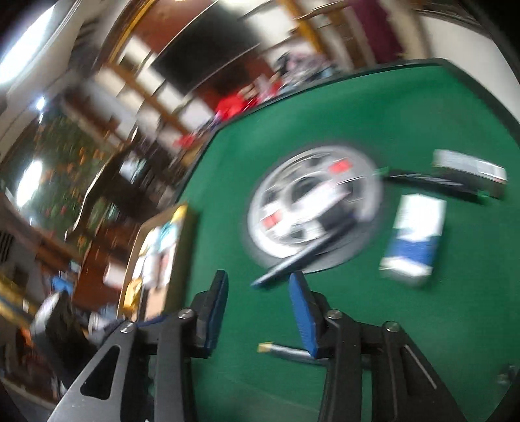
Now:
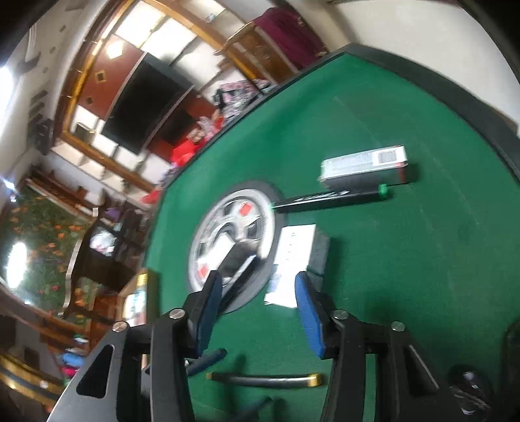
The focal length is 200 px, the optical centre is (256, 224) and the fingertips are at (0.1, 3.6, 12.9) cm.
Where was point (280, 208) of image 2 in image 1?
[393, 177]
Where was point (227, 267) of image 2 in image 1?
[325, 219]
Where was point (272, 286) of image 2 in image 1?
[391, 250]
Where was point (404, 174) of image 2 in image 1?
[497, 189]
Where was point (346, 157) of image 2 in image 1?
[458, 154]
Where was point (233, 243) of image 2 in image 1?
[338, 196]
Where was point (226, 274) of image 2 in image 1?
[318, 227]
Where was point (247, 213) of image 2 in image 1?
[343, 171]
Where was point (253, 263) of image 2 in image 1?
[351, 224]
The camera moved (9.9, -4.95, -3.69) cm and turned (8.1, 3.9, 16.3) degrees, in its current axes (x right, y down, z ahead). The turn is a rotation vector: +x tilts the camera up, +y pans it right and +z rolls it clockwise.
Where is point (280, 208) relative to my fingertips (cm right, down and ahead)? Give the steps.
Match in image 1: (393, 177)
Lens distortion: too large to triangulate
Depth ≈ 26.0 cm
Right of the camera = (x - centre x) · depth / focal length = (280 - 256) · 26.0 / 200 = 3.1 cm
Down from the camera = (y - centre y) · depth / focal length = (208 - 224) · 26.0 / 200 = -2.1 cm
Offset = (right, down, depth) - fingertips = (3.1, -2.1, 26.0) - (0.1, 3.6, 12.9) = (3.0, -5.7, 13.1) cm
Between the fingers? no
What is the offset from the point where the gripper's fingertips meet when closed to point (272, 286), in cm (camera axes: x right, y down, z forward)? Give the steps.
Match in image 1: (391, 250)
Lens distortion: too large to triangulate
Depth ≈ 18.1 cm
Right of the camera ≈ 1.4 cm
Down from the camera ≈ 5.9 cm
Offset = (right, down, depth) - fingertips = (1.4, 5.9, 18.1) - (0.1, 3.6, 12.9) = (1.3, 2.3, 5.2) cm
Between the fingers? no
